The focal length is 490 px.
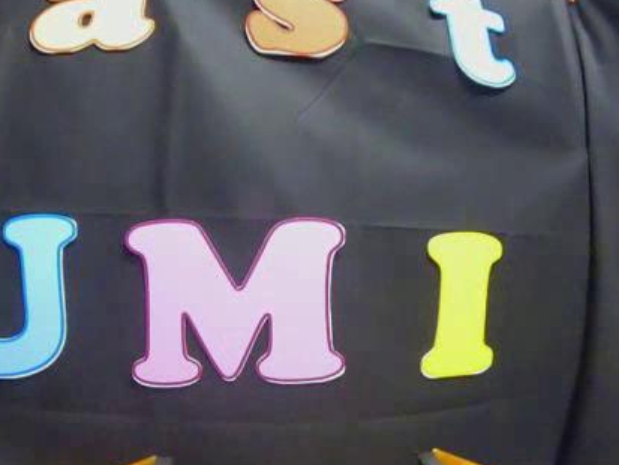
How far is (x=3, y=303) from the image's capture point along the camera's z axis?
29.24 inches

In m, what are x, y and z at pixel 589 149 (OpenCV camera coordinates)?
(0.678, -0.240, 1.040)

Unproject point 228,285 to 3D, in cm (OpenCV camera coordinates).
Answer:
(-13.7, 10.3, 82.2)

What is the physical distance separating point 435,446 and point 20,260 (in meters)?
0.887

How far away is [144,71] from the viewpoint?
0.827m

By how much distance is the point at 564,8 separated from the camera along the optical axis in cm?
107.2

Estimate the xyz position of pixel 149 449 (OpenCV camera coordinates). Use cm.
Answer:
(-28.5, 44.1, 76.4)

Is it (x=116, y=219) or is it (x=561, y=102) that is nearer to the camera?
(x=116, y=219)

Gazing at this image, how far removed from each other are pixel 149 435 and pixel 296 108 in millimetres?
729

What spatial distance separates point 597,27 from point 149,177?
1.163 m

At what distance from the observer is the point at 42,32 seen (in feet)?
2.589

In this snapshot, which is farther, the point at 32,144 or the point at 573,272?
the point at 573,272

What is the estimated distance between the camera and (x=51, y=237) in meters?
0.770

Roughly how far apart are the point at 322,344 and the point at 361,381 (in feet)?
0.371

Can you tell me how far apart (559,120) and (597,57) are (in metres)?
0.256

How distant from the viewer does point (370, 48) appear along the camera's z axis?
0.926m

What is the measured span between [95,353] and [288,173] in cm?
49.7

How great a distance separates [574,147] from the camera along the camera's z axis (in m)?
1.035

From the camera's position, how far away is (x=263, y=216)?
849mm

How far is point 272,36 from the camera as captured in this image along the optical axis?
884 millimetres
